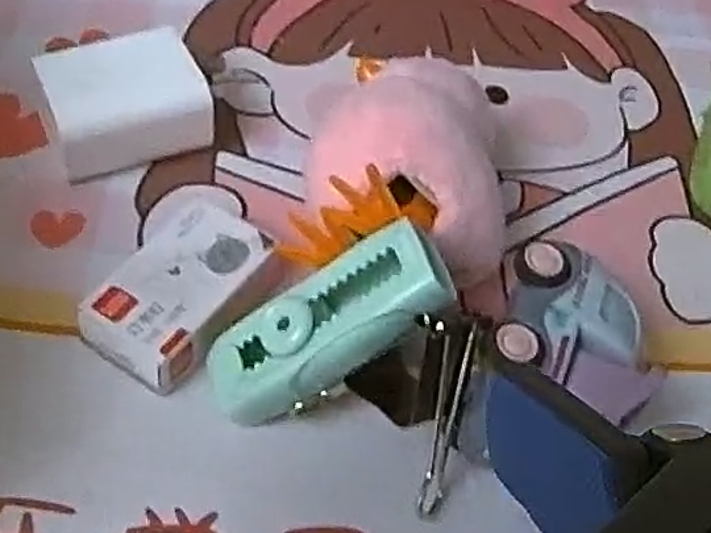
Q: Which would a vertical shutter slit moving right-to-left across the frame expose last, the pink plush toy at [419, 124] or the white block at [127, 100]?
A: The white block.
Q: If you listed the objects in the order a Hebrew reader scans a line, which comes first, the white block at [127, 100] or the pink plush toy at [419, 124]?
A: The pink plush toy.
